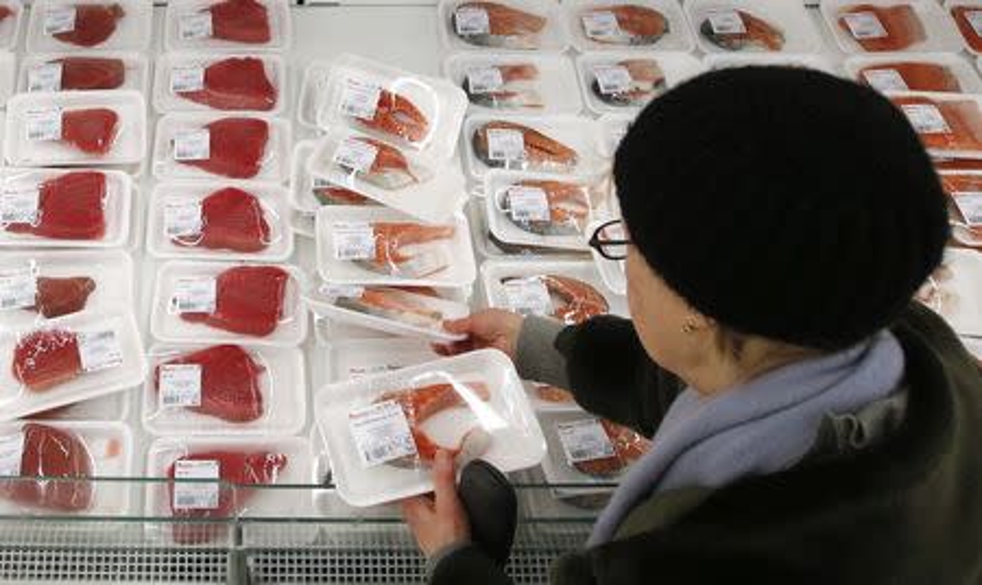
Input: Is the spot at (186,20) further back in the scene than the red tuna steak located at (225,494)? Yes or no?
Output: yes
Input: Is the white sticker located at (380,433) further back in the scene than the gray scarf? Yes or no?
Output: yes
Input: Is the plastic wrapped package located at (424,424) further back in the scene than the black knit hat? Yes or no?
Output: yes
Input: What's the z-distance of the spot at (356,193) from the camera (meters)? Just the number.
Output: 2.05
